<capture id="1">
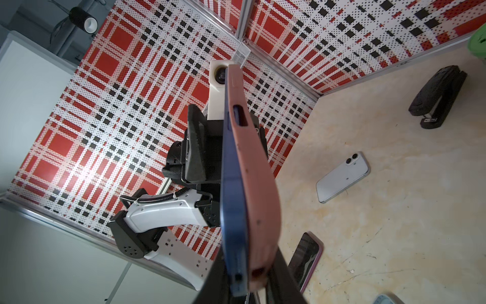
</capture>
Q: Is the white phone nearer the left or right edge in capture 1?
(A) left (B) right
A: B
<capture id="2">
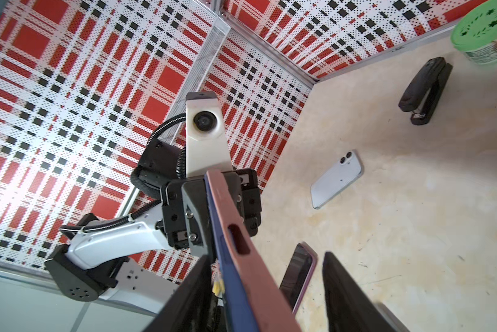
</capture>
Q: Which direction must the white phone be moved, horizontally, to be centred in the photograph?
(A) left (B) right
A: A
